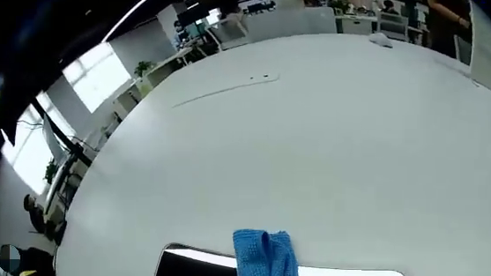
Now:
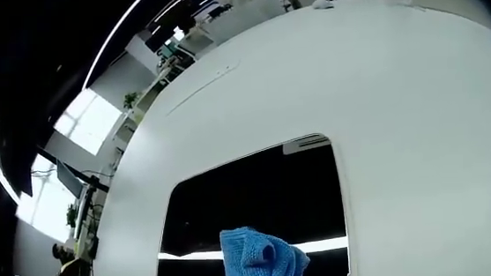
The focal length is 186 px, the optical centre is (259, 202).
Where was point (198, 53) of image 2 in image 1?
[226, 43]
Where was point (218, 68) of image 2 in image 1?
[253, 72]
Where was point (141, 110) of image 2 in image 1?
[150, 83]
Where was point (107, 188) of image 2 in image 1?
[89, 161]
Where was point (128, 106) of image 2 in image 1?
[138, 73]
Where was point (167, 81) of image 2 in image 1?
[185, 61]
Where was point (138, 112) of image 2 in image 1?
[146, 83]
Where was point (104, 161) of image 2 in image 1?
[98, 122]
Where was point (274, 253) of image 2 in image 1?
moved
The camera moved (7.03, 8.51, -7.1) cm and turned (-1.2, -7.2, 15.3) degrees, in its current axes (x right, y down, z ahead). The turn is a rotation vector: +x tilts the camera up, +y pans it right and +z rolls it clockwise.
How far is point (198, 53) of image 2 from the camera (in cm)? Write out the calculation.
Same point in image 1: (226, 43)
Lens distortion: too large to triangulate
Estimated depth ≈ 150.0 cm
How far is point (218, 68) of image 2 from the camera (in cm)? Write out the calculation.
Same point in image 1: (253, 72)
Lens distortion: too large to triangulate
Estimated depth ≈ 44.0 cm
